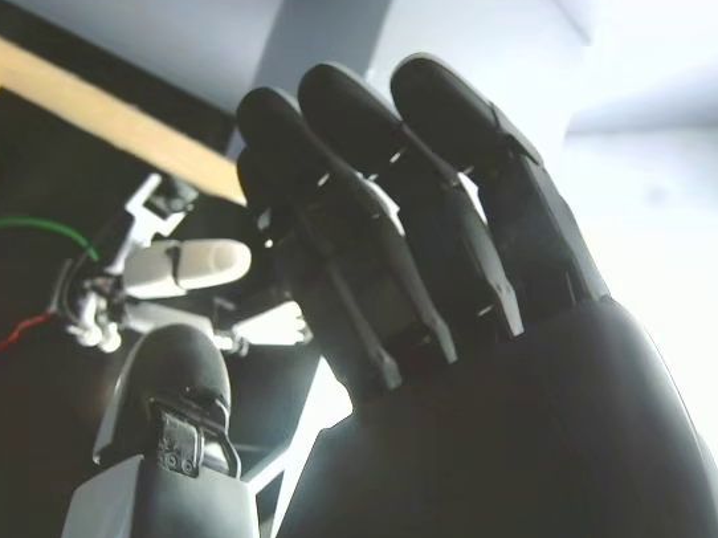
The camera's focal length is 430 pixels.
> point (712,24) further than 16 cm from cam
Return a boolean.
True
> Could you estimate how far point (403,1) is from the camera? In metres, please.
0.208 m.
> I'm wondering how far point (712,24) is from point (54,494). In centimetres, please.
113.5 cm.
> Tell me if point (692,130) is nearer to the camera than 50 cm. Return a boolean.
True
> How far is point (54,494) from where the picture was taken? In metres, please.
0.843 m.
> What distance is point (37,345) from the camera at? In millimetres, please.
827 mm.
